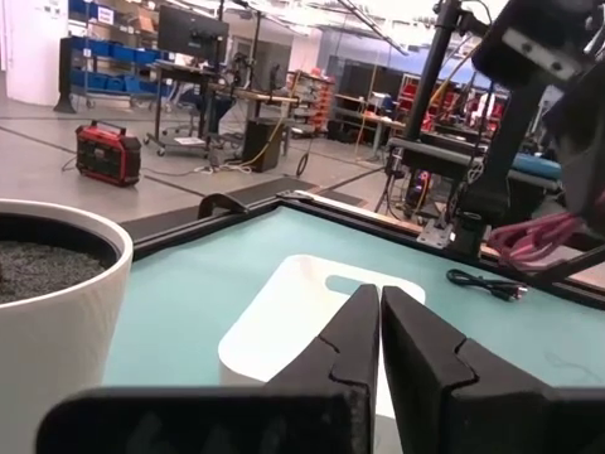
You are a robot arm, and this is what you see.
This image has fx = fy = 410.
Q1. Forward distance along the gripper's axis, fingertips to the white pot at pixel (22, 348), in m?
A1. 0.040 m

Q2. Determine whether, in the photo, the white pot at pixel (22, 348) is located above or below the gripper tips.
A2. below

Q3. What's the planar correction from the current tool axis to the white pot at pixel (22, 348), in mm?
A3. 140 mm to the left and 45 mm down

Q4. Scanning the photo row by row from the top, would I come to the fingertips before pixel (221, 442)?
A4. yes

